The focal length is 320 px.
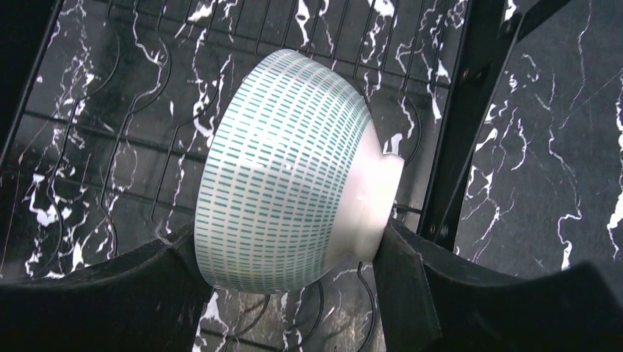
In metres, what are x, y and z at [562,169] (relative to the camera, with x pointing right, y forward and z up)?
(0.190, 0.239, 0.008)

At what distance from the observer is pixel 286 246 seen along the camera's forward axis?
10.6 centimetres

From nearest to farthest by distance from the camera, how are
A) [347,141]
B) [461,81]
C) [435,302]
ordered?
[435,302], [347,141], [461,81]

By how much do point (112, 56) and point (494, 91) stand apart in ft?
0.859

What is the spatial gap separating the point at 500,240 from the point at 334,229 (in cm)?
18.2

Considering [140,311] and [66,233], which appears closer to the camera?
[140,311]

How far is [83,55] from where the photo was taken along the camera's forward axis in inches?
9.44

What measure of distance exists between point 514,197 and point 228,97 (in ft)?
0.745

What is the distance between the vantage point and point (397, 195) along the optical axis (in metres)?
0.235

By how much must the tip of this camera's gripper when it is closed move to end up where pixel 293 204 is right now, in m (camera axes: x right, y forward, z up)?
(0.002, -0.048, 0.009)

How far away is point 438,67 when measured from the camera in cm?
24.5

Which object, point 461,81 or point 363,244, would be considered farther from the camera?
point 461,81

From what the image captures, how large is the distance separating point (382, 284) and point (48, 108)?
0.268m

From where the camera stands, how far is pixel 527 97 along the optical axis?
0.244 m

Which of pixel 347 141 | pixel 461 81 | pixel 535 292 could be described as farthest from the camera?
pixel 461 81

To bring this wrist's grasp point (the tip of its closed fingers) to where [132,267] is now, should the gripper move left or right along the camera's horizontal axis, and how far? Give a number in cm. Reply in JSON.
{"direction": "left", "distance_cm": 3.7}

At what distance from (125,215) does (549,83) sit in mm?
336

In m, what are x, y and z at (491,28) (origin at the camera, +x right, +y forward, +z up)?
(0.102, 0.178, 0.085)

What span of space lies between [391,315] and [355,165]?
54mm

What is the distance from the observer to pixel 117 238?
22.8 cm

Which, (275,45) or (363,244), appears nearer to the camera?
(363,244)

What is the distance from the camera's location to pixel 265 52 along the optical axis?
0.243 metres

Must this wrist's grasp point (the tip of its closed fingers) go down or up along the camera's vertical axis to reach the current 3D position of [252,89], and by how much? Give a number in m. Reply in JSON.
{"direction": "up", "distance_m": 0.047}

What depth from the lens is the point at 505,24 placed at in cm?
16.1

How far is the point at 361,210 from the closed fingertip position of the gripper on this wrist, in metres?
0.042

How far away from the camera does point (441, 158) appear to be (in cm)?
21.0

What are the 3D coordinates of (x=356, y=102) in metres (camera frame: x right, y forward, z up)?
(0.017, 0.119, 0.029)
